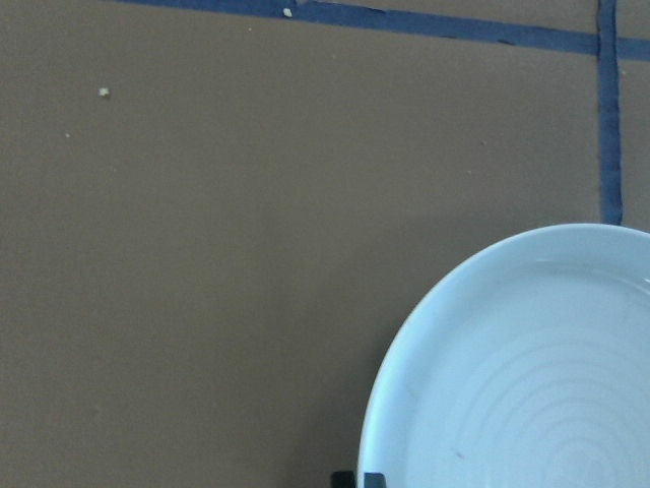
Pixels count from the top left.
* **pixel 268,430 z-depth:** 172 mm
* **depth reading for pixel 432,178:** 190 mm
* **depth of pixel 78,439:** 165 mm
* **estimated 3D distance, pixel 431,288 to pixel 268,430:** 81 mm
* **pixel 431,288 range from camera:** 185 mm
